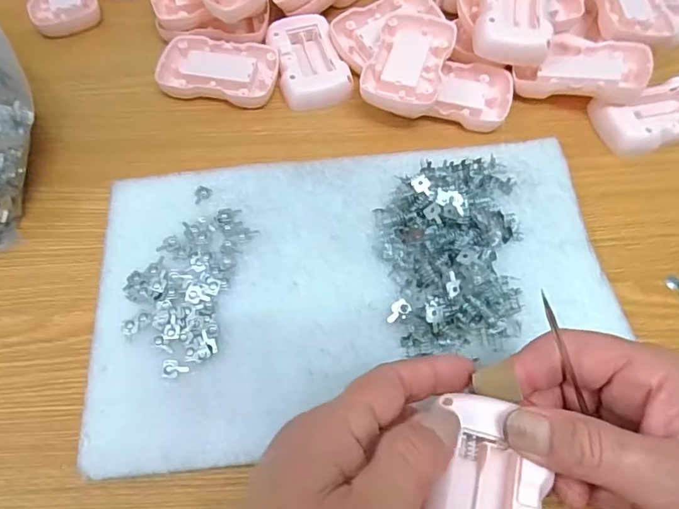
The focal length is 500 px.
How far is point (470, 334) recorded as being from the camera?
28.7cm

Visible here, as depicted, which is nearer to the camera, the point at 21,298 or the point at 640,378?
the point at 640,378

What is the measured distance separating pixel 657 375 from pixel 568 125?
9.22 inches

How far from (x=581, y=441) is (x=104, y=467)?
221 millimetres

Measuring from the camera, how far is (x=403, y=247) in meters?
0.309

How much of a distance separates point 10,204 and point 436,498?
0.305 meters

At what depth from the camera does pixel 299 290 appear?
0.302 metres

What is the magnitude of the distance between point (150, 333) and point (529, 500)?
207 millimetres

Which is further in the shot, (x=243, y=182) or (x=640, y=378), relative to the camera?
(x=243, y=182)

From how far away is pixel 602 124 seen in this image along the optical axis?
378mm

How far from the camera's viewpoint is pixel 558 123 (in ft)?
1.249

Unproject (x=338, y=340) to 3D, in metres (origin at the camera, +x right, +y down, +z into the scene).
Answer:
(-0.001, 0.049, 0.289)

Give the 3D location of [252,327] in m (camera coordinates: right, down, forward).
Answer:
(-0.051, 0.043, 0.290)

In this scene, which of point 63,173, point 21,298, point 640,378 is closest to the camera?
point 640,378

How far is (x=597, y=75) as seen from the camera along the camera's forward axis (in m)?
0.368

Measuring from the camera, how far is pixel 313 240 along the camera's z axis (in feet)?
1.046

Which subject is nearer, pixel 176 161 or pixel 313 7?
pixel 176 161

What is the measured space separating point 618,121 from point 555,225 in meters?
0.103

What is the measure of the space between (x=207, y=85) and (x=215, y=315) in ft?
0.606

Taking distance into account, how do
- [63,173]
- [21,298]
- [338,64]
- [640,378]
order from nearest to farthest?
[640,378] < [21,298] < [63,173] < [338,64]

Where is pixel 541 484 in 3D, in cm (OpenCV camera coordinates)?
(8.1, 9.2, 20.7)

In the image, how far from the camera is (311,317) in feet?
0.968

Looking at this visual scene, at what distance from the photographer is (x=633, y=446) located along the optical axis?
18.6 centimetres
